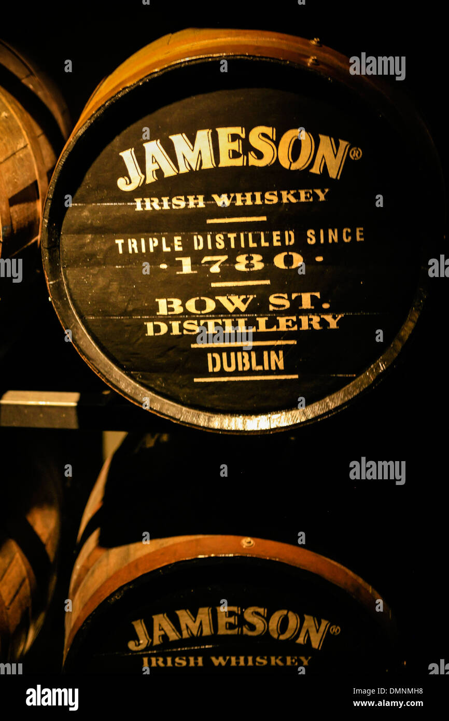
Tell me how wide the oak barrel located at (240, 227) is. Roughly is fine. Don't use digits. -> Fifty-five centimetres
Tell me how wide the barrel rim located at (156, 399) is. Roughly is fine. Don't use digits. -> Fifty-five centimetres
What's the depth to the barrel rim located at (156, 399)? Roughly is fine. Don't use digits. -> Eighty-seven centimetres
